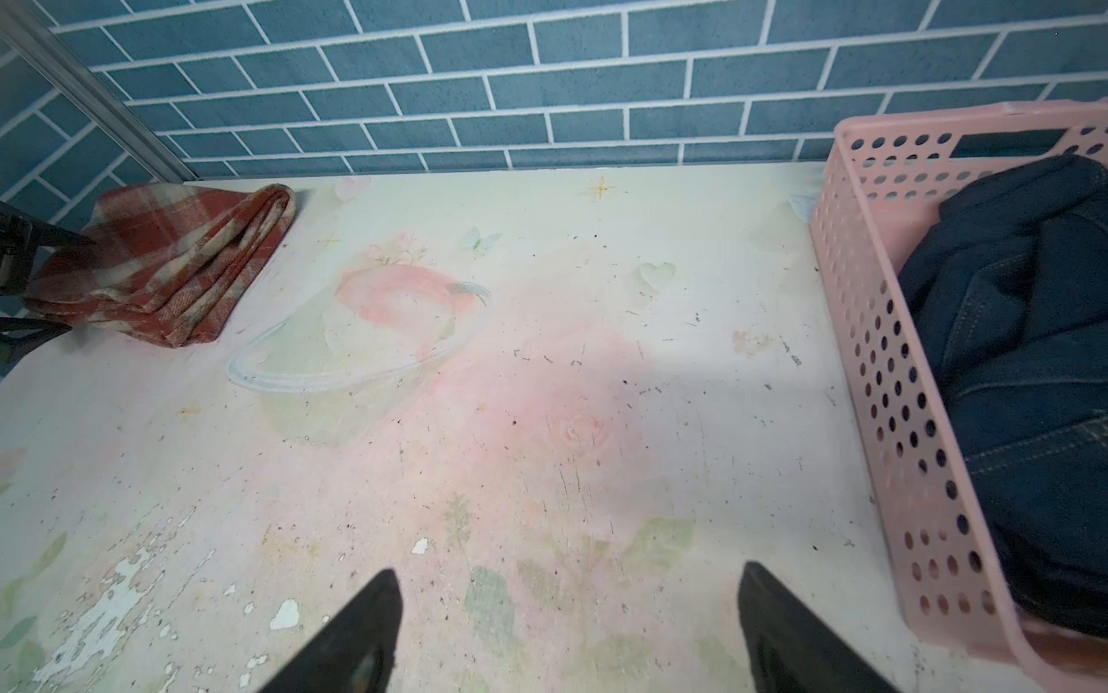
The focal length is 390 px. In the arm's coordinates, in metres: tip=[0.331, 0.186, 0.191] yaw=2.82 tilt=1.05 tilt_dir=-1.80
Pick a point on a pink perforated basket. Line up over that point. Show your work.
Pink perforated basket: at (890, 174)
Spot straight below the gripper: (608, 613)
Gap right in the picture ≈ 0.261 m
Gap up in the picture ≈ 0.288 m
Picture right, in the arm's axes = (cos(yaw), sin(yaw)) = (cos(2.82), sin(2.82)) = (-0.949, 0.316)
Picture up, in the arm's axes = (-sin(yaw), cos(yaw)) = (-0.316, -0.949)
Move = gap right * picture right + gap up * picture up = 0.261 * (-0.949, 0.316) + 0.288 * (-0.316, -0.949) = (-0.339, -0.191) m
New position = tip + move = (0.331, 0.186) + (-0.339, -0.191) = (-0.008, -0.005) m
Length of the move = sqrt((-0.339)^2 + (-0.191)^2) = 0.389 m
Already lined up (within 0.02 m)? 0.389 >= 0.02, so no
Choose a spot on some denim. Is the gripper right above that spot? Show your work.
Denim: at (1006, 270)
Spot straight below the gripper: (608, 613)
Gap right in the picture ≈ 0.288 m
Gap up in the picture ≈ 0.181 m
Picture right, in the arm's axes = (cos(yaw), sin(yaw)) = (cos(2.82), sin(2.82)) = (-0.949, 0.316)
Picture up, in the arm's axes = (-sin(yaw), cos(yaw)) = (-0.316, -0.949)
Move = gap right * picture right + gap up * picture up = 0.288 * (-0.949, 0.316) + 0.181 * (-0.316, -0.949) = (-0.331, -0.081) m
New position = tip + move = (0.331, 0.186) + (-0.331, -0.081) = (0.000, 0.105) m
Length of the move = sqrt((-0.331)^2 + (-0.081)^2) = 0.341 m
Lined up (within 0.02 m)? 0.341 >= 0.02, so no
